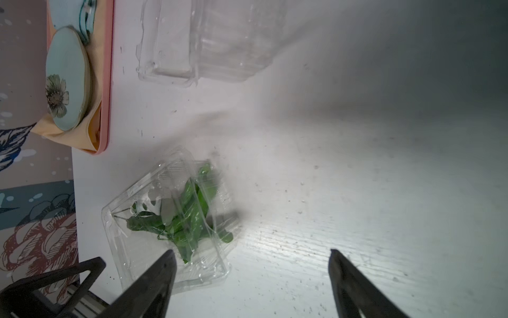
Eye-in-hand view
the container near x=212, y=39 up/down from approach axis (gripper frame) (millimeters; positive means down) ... -113
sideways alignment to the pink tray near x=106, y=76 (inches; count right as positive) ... -11
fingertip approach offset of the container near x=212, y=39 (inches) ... 8
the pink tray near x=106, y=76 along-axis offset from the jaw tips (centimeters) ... 30
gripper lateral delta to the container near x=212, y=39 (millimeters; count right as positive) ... -53
